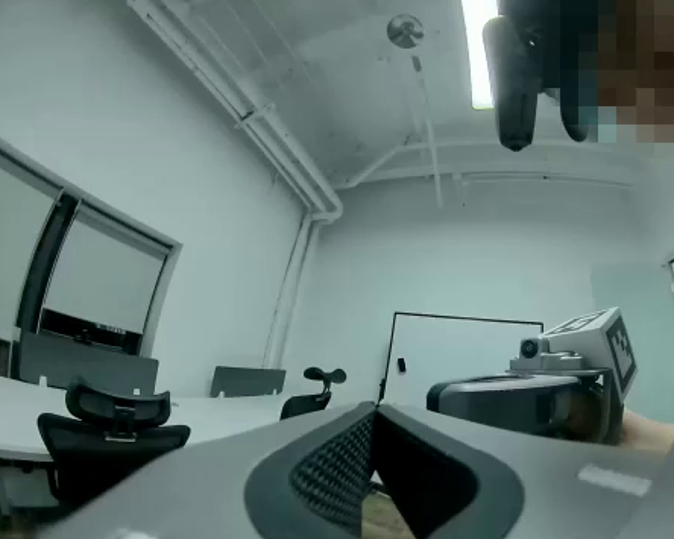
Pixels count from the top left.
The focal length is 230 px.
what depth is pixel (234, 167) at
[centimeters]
190.1 cm.

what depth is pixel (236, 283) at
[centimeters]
193.3 cm.

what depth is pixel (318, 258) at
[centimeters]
277.4 cm.

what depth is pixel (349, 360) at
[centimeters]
211.1 cm.

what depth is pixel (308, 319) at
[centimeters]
247.4 cm.

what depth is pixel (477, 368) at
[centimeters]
143.0 cm.

